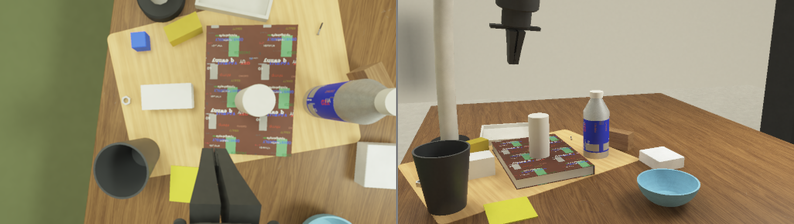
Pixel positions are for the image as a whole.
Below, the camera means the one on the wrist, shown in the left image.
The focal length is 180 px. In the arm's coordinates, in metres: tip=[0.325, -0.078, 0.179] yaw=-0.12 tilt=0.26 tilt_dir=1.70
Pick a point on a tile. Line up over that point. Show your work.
Tile: at (182, 183)
Where the gripper would land: (213, 123)
Error right in the image ≈ -0.060 m
Error up in the image ≈ -0.123 m
Image right, in the arm's axes = (cos(yaw), sin(yaw)) = (cos(-0.12), sin(-0.12)) = (0.993, -0.120)
Image up, in the arm's axes = (-sin(yaw), cos(yaw)) = (0.120, 0.993)
Move = error right * image right + error up * image up = -0.060 * (0.993, -0.120) + (-0.123) * (0.120, 0.993) = (-0.074, -0.115) m
Target = tip + move = (0.325, -0.078) + (-0.074, -0.115) = (0.251, -0.193) m
Length of the move = sqrt((-0.074)^2 + (-0.115)^2) = 0.137 m
Lined up before the move (within 0.02 m)? 0.137 >= 0.02, so no
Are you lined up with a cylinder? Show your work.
Cylinder: at (255, 100)
Where the gripper would land: (213, 123)
Error right in the image ≈ 0.055 m
Error up in the image ≈ 0.043 m
Image right, in the arm's axes = (cos(yaw), sin(yaw)) = (cos(-0.12), sin(-0.12)) = (0.993, -0.120)
Image up, in the arm's axes = (-sin(yaw), cos(yaw)) = (0.120, 0.993)
Move = error right * image right + error up * image up = 0.055 * (0.993, -0.120) + 0.043 * (0.120, 0.993) = (0.060, 0.036) m
Target = tip + move = (0.325, -0.078) + (0.060, 0.036) = (0.385, -0.042) m
Length of the move = sqrt(0.060^2 + 0.036^2) = 0.070 m
Lined up (within 0.02 m)? 0.070 >= 0.02, so no
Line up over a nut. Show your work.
Nut: at (124, 99)
Where the gripper would land: (213, 123)
Error right in the image ≈ -0.177 m
Error up in the image ≈ 0.042 m
Image right, in the arm's axes = (cos(yaw), sin(yaw)) = (cos(-0.12), sin(-0.12)) = (0.993, -0.120)
Image up, in the arm's axes = (-sin(yaw), cos(yaw)) = (0.120, 0.993)
Move = error right * image right + error up * image up = -0.177 * (0.993, -0.120) + 0.042 * (0.120, 0.993) = (-0.171, 0.063) m
Target = tip + move = (0.325, -0.078) + (-0.171, 0.063) = (0.154, -0.015) m
Length of the move = sqrt((-0.171)^2 + 0.063^2) = 0.182 m
Lined up before the move (within 0.02 m)? 0.182 >= 0.02, so no
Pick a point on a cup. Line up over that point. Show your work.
Cup: at (125, 167)
Where the gripper would land: (213, 123)
Error right in the image ≈ -0.160 m
Error up in the image ≈ -0.083 m
Image right, in the arm's axes = (cos(yaw), sin(yaw)) = (cos(-0.12), sin(-0.12)) = (0.993, -0.120)
Image up, in the arm's axes = (-sin(yaw), cos(yaw)) = (0.120, 0.993)
Move = error right * image right + error up * image up = -0.160 * (0.993, -0.120) + (-0.083) * (0.120, 0.993) = (-0.169, -0.063) m
Target = tip + move = (0.325, -0.078) + (-0.169, -0.063) = (0.156, -0.141) m
Length of the move = sqrt((-0.169)^2 + (-0.063)^2) = 0.180 m
Lined up before the move (within 0.02 m)? 0.180 >= 0.02, so no
